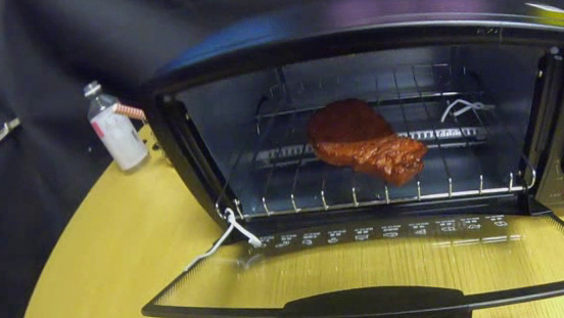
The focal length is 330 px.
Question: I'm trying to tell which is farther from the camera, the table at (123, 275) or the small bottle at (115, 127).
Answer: small bottle

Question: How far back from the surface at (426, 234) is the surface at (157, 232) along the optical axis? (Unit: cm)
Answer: 13.1

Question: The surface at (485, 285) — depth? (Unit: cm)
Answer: 19.0

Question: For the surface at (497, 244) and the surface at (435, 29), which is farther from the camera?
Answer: surface at (497, 244)

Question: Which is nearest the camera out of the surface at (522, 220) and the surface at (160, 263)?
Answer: surface at (522, 220)

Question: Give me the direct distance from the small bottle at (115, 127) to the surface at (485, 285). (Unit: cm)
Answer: 55.8

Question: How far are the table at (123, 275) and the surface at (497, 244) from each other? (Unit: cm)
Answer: 39.2

